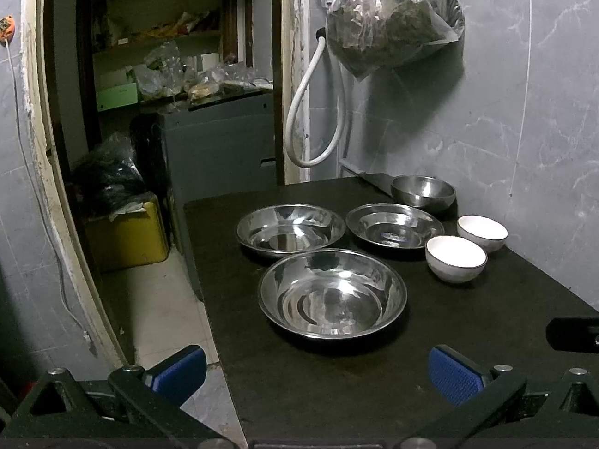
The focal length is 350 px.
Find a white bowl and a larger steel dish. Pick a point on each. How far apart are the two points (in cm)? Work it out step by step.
White bowl: at (492, 235), depth ≈ 52.2 cm
Larger steel dish: at (325, 293), depth ≈ 41.0 cm
Gap across the image ≈ 29.2 cm
Depth gap = 52.2 − 41.0 = 11.2 cm
Straight-line distance = √(gap across the image² + depth gap²) = √(29.2² + 11.2²) = 31.3 cm
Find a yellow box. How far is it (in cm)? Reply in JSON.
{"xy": [130, 241], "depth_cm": 165.7}
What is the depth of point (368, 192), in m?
0.723
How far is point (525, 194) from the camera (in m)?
0.472
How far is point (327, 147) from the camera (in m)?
0.993
